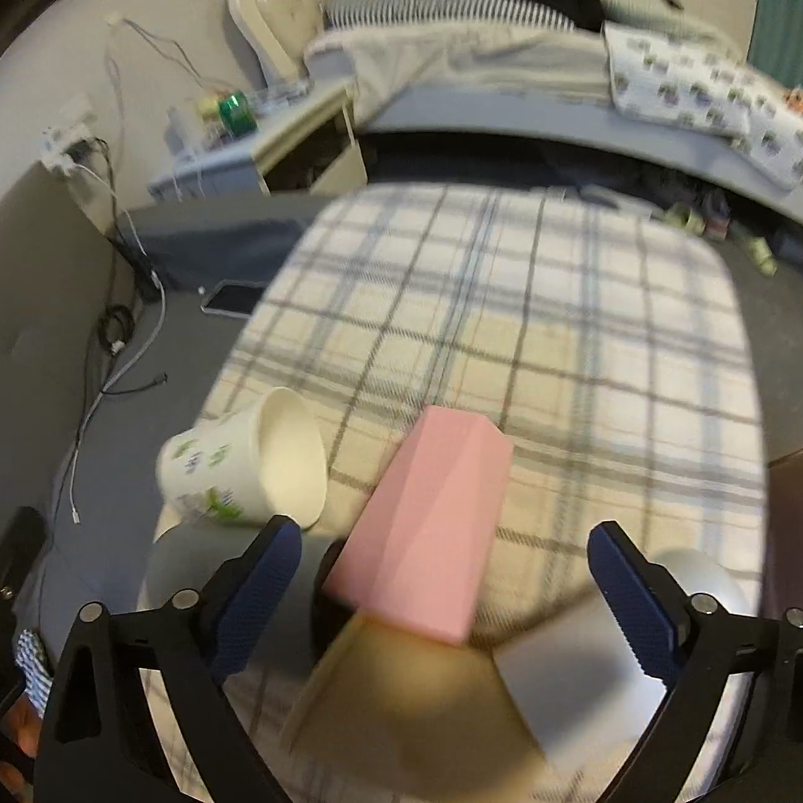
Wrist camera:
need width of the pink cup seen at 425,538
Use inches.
Maybe 2.1in.

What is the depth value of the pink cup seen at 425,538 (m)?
That's 0.139m.

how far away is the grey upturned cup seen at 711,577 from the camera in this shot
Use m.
0.114m.

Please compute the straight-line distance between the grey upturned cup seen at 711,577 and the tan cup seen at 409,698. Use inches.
The distance is about 4.8in.

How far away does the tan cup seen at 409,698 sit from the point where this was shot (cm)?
Roughly 9.8cm.

